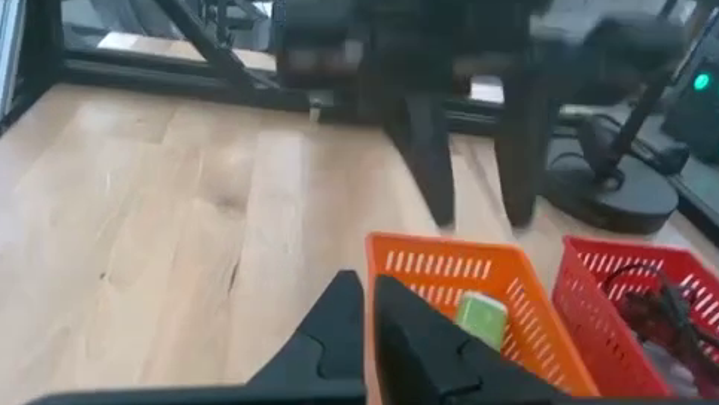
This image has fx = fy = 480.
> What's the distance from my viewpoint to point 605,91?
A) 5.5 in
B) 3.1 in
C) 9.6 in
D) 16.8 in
C
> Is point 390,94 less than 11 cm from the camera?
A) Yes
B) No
B
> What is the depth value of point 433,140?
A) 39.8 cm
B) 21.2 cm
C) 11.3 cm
B
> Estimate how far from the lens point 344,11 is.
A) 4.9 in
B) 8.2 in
B
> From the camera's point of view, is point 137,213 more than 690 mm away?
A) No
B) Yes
A
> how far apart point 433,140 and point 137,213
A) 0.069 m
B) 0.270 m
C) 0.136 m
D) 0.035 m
B
